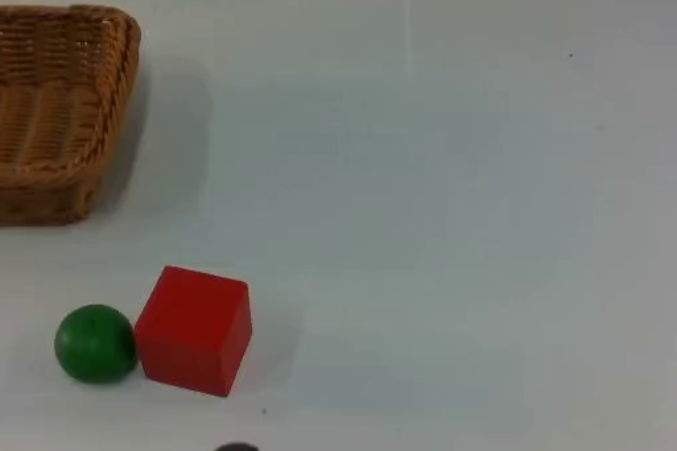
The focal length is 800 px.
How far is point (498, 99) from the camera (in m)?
0.63
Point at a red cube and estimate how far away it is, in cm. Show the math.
Position in the image: (194, 325)
Edge pixels: (179, 385), (206, 273)
Size in the image = sqrt((206 - 179)^2 + (385 - 273)^2) = 115 px
True size: about 6.5 cm
Distance = focal length * true size / size in the image = 800 * 6.5 / 115 = 45.2 cm
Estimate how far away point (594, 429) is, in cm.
44.3
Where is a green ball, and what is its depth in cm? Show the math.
Position in the image: (94, 338)
Edge pixels: (54, 344), (133, 344)
Size in the image = 133 - 54 = 79 px
True size: about 4.2 cm
Distance = focal length * true size / size in the image = 800 * 4.2 / 79 = 42.5 cm
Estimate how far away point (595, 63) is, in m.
0.66
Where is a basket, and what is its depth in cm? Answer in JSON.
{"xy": [0, 100], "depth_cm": 61.1}
